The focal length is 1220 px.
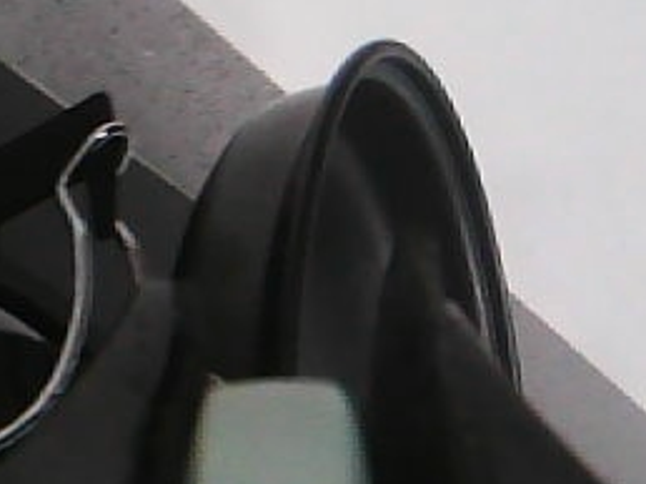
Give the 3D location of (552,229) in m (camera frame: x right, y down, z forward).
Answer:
(0.118, -0.007, 0.639)

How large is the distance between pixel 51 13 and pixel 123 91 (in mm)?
38

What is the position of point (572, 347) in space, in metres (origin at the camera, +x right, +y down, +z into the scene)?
(0.147, 0.061, 0.738)

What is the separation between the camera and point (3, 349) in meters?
0.29

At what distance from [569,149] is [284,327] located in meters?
0.46

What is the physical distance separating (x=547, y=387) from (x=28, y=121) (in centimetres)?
38.3

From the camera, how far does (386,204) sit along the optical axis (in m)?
0.25

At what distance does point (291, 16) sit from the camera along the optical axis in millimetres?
503

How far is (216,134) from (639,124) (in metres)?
0.21

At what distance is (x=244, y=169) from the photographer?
0.563 ft

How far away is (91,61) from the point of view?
0.42 m

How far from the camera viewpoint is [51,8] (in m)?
0.41

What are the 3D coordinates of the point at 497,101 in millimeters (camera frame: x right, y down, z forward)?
(79, -63, 553)

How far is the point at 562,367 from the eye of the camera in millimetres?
710

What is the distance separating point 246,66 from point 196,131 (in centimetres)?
6.9

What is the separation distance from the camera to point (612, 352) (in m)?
0.75

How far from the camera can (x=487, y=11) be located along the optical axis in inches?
19.85
